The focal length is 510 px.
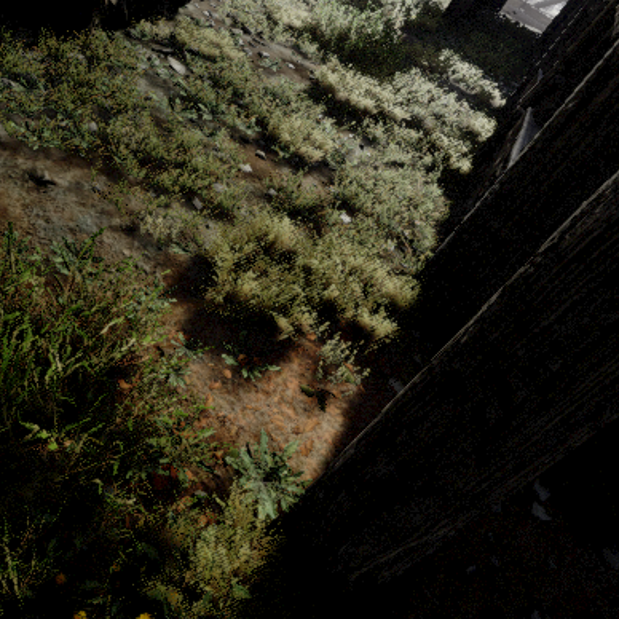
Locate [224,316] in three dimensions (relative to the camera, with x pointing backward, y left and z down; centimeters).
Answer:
(-284, 49, 3)

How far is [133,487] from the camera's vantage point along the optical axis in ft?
6.51

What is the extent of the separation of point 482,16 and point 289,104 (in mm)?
11619

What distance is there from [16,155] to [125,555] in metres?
2.41

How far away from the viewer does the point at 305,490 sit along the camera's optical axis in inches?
93.4

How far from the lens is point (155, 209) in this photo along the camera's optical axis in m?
3.14

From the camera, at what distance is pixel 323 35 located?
6.75 m

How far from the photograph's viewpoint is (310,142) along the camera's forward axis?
4.58m

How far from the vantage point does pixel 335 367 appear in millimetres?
2992

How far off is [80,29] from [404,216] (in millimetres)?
3392

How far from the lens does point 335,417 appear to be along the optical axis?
277 centimetres

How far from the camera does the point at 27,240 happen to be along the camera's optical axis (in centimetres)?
248

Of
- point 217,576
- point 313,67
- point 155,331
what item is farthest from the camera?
point 313,67

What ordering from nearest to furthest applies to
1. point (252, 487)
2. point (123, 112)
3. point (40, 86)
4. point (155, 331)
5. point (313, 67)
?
point (252, 487) < point (155, 331) < point (40, 86) < point (123, 112) < point (313, 67)

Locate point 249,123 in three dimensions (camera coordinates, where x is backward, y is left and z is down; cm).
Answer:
(-430, 53, -165)

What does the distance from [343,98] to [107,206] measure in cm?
350

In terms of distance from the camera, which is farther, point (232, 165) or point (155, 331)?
point (232, 165)

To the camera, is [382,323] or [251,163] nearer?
[382,323]

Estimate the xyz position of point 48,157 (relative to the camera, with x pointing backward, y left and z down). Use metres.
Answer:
(-3.02, 1.70, -0.99)

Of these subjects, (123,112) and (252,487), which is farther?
(123,112)

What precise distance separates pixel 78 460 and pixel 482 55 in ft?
33.2

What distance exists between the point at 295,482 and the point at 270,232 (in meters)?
1.51

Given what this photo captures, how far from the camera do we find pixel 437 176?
5.23 metres
